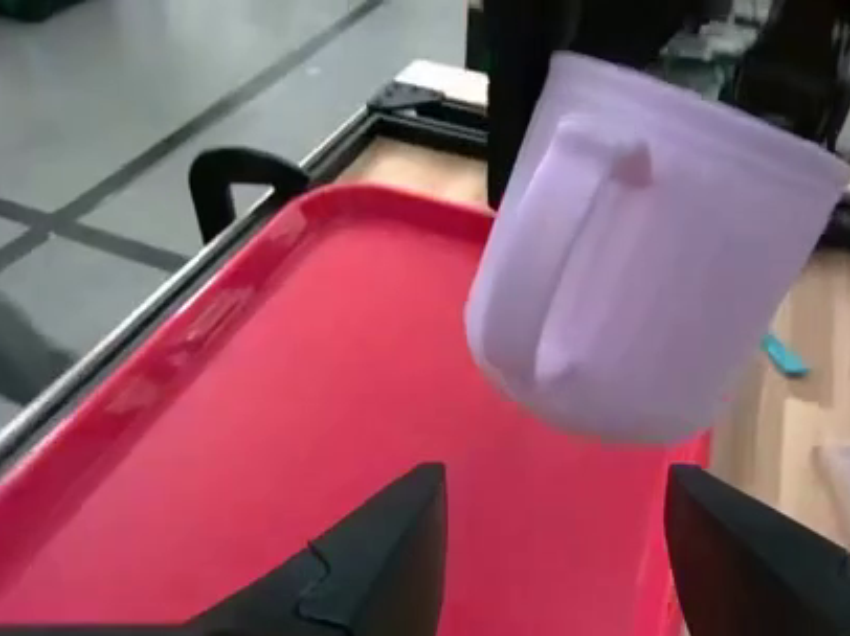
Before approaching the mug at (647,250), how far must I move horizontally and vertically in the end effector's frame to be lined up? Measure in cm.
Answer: 2.2 centimeters to the right, 3.1 centimeters up
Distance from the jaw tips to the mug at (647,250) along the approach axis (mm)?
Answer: Approx. 58 millimeters
